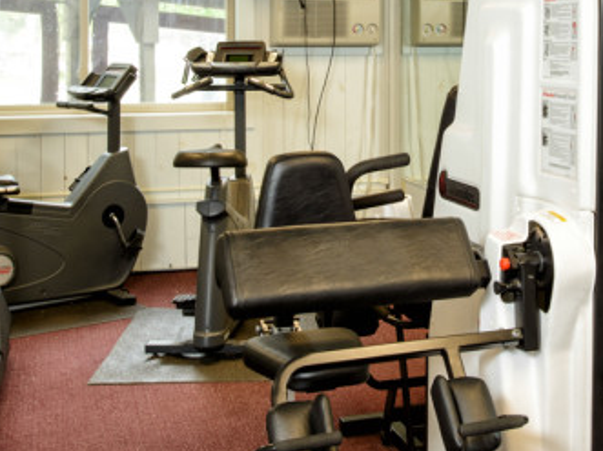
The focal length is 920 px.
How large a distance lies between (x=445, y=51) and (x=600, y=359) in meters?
3.78

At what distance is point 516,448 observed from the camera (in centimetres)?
209

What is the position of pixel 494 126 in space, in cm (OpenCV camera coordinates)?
(48, -25, 228)

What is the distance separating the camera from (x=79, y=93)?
4976 mm

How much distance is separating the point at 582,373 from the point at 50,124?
421 centimetres

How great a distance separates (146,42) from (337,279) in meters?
4.12

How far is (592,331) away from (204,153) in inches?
91.0

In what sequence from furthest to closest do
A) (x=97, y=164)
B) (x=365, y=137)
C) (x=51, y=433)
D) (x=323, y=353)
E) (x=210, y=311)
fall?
(x=365, y=137) → (x=97, y=164) → (x=210, y=311) → (x=51, y=433) → (x=323, y=353)

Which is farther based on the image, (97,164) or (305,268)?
(97,164)

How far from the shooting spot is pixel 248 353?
2524 millimetres

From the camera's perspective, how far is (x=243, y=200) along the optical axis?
4.51 metres

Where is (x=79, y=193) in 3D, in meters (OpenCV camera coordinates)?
(-1.19, -0.18, 5.00)

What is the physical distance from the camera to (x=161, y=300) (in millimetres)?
5295

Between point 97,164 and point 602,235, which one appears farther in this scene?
point 97,164

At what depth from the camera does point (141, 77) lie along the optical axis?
227 inches

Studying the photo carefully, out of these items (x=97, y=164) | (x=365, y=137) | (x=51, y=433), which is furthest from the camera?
(x=365, y=137)

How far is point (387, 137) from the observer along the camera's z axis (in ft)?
19.8

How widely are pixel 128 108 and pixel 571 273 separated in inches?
166

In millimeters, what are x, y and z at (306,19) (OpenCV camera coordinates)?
(34, -1311, 5758)

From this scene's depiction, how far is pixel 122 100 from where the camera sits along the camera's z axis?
5776 mm

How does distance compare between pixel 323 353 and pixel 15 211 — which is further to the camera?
pixel 15 211

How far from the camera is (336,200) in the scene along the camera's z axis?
9.42 ft

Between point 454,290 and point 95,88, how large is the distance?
3424 mm
